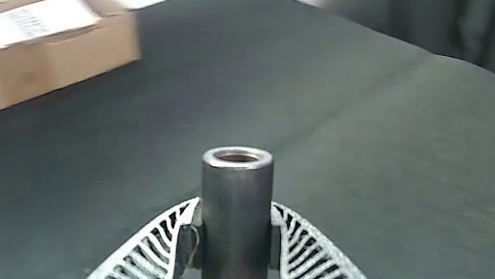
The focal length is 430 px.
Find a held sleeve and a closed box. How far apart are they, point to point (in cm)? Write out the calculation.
Held sleeve: at (237, 209), depth ≈ 11.8 cm
Closed box: at (36, 53), depth ≈ 35.8 cm
Difference across the image ≈ 20.0 cm
Depth difference = 35.8 − 11.8 = 24.0 cm
Distance = √(difference across the image² + depth difference²) = √(20.0² + 24.0²) = 31.2 cm
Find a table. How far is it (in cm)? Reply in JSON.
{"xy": [401, 170], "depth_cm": 31.7}
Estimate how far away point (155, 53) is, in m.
0.447
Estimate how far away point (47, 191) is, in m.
0.294
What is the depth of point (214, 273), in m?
0.123
